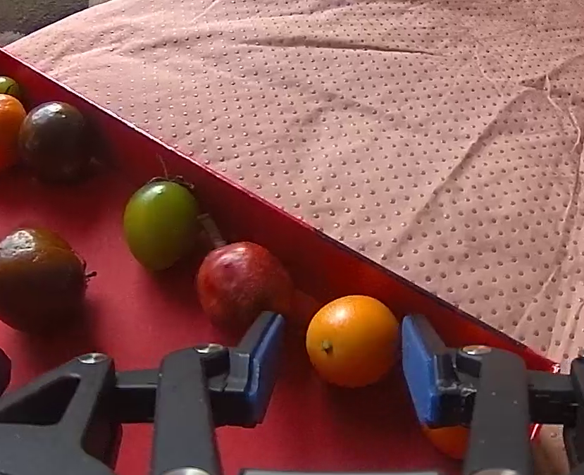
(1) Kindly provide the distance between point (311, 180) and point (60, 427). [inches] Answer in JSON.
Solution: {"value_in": 7.4}
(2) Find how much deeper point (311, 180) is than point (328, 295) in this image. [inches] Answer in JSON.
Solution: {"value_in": 1.8}
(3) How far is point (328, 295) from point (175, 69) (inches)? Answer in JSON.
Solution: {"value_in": 6.8}
